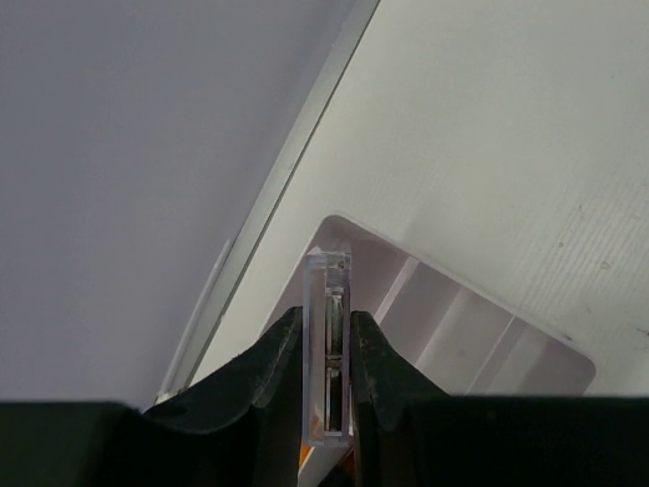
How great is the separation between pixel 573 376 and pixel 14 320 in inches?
14.17

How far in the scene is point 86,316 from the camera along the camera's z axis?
36.5cm

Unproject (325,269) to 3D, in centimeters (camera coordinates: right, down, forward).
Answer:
(0.0, 0.7, 12.6)

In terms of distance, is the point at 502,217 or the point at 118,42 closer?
the point at 118,42

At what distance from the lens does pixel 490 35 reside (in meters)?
0.35

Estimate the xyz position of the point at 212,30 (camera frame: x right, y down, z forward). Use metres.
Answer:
(-0.074, -0.141, 0.331)

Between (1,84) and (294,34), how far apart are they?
213mm

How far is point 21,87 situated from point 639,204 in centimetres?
35.7

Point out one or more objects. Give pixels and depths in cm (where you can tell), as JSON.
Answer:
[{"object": "box", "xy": [454, 320], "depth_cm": 33.7}, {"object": "clear case", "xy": [329, 344]}]

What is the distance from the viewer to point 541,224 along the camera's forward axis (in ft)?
1.05

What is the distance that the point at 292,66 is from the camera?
407 mm

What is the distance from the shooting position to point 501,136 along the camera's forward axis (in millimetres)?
339

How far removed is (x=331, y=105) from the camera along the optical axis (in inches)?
16.17

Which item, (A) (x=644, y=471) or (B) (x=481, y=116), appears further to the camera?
(B) (x=481, y=116)

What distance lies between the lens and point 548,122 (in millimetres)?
325

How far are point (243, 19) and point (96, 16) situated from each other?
107 mm

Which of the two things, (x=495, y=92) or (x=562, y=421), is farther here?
(x=495, y=92)

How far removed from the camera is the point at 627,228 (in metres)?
0.29
